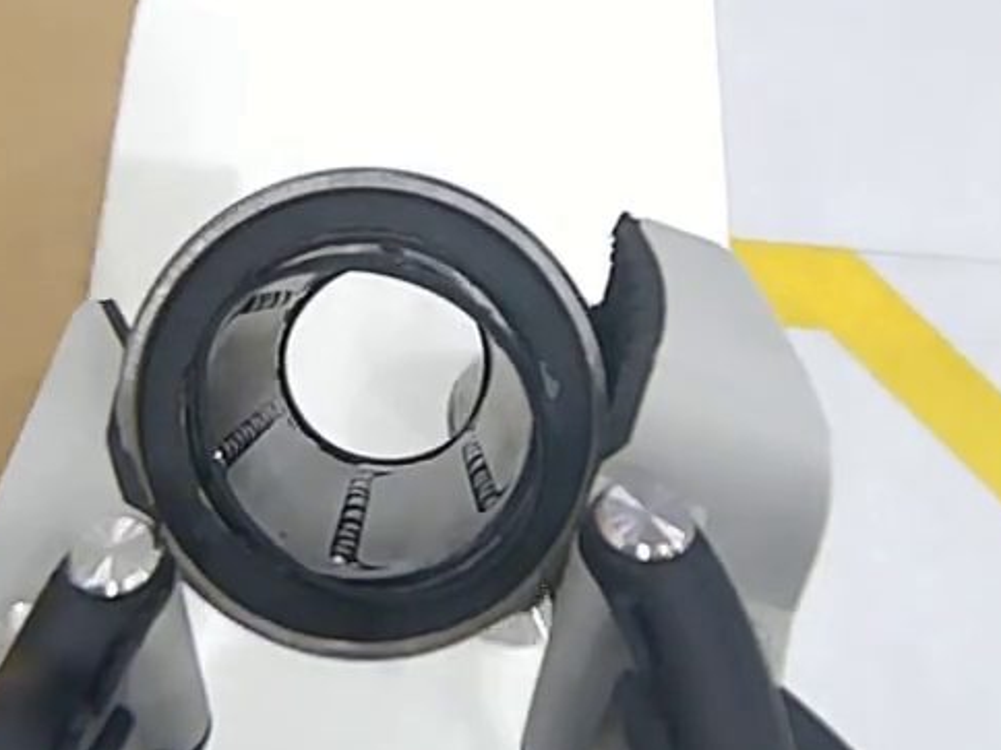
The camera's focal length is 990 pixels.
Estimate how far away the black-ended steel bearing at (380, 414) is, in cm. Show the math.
Real size ≈ 4.8 cm
Edge pixels: (116, 414), (602, 414)
Size in the image = 602 - 116 = 486 px
Depth = focal length · real size / size in the image = 990 · 4.8 / 486 = 9.8 cm
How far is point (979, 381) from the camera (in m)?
1.05
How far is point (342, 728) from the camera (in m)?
0.33
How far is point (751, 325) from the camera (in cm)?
10.2
